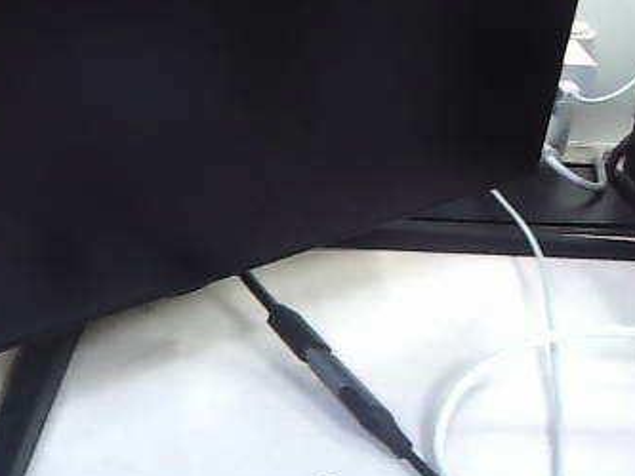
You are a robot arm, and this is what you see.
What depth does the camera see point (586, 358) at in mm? ~425 mm
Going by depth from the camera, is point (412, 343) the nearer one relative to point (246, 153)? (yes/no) no
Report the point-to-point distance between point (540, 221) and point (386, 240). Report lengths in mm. ~109 mm
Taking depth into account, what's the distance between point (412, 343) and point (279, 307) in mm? ~71 mm
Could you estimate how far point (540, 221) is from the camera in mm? ~551 mm
